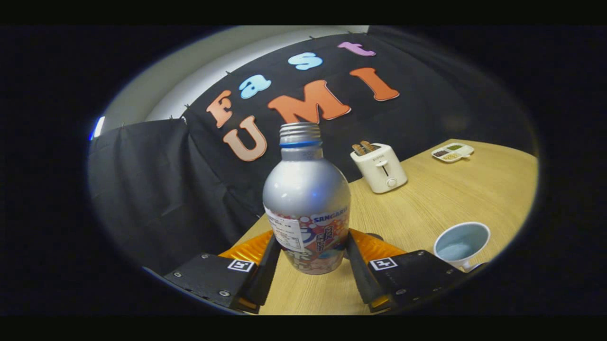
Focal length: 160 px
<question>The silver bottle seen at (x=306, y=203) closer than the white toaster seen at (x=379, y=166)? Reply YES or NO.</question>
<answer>YES</answer>
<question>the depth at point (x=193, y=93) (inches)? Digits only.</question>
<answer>41.1</answer>
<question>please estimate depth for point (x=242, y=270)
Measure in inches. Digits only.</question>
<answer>2.6</answer>
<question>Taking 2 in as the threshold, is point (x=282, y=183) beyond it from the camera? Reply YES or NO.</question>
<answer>YES</answer>
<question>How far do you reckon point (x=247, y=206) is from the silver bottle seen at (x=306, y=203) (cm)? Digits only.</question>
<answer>132.3</answer>
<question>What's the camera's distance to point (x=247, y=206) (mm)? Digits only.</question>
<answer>1270</answer>
